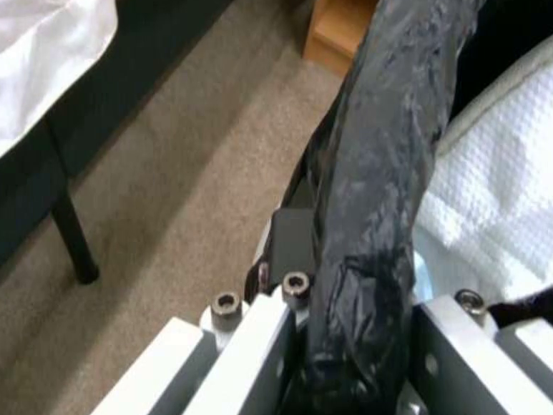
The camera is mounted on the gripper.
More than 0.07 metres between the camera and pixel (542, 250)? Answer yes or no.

Yes.

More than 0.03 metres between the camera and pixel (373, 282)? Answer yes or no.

Yes.

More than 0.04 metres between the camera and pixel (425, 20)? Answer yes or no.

Yes.

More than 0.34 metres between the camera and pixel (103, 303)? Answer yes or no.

Yes.

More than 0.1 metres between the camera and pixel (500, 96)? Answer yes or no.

Yes.

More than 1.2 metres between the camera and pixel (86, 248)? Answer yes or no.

No.

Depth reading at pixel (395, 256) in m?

0.073

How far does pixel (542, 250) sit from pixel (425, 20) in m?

0.130

